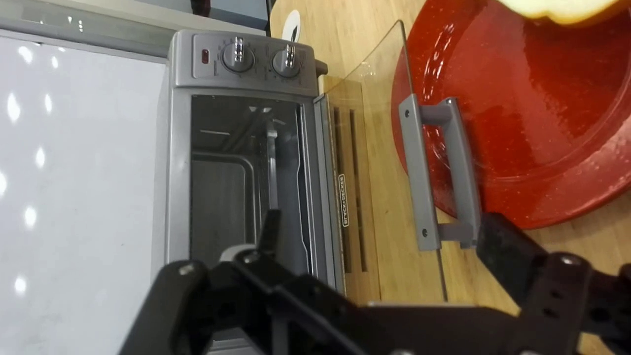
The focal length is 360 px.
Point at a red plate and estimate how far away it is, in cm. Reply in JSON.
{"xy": [535, 75], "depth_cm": 28.9}
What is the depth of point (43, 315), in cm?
66.6
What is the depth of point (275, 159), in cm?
56.2
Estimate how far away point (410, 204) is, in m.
0.409
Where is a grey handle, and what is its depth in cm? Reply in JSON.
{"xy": [439, 115], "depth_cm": 31.8}
